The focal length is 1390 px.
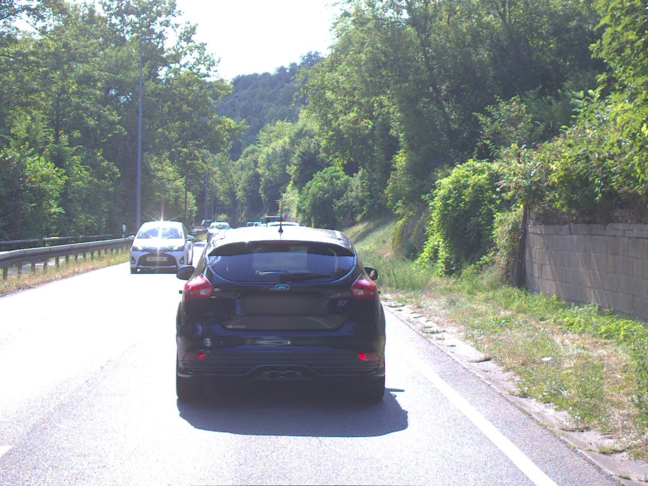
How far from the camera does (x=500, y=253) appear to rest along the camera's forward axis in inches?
1172

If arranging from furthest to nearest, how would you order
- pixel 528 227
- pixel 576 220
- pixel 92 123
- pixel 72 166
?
pixel 92 123
pixel 72 166
pixel 528 227
pixel 576 220

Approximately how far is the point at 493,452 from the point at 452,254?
2540 centimetres

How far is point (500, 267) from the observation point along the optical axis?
1137 inches

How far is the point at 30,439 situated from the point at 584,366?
6.42 meters

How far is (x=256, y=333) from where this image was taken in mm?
11052

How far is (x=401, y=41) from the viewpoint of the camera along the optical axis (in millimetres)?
49808

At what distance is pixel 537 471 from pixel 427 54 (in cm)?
4250

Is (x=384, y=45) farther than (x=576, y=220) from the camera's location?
Yes

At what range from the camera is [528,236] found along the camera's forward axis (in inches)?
1092

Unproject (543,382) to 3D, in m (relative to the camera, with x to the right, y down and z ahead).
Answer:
(2.04, 1.29, 12.96)

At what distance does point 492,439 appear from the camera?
9796mm

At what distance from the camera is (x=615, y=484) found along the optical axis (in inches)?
323

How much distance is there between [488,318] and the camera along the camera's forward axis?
70.2 ft

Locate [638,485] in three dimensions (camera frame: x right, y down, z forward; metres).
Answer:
(1.87, 1.43, 8.29)

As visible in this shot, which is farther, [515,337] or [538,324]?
[538,324]

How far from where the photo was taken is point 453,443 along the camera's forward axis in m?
9.80

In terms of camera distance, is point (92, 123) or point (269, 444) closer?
point (269, 444)

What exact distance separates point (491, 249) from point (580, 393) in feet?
62.8

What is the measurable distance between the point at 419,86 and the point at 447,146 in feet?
29.1

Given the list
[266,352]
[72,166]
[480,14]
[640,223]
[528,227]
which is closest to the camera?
[266,352]

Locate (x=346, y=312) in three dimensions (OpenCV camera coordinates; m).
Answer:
(0.18, 0.56, 11.13)

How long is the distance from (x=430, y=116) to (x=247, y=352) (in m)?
39.7
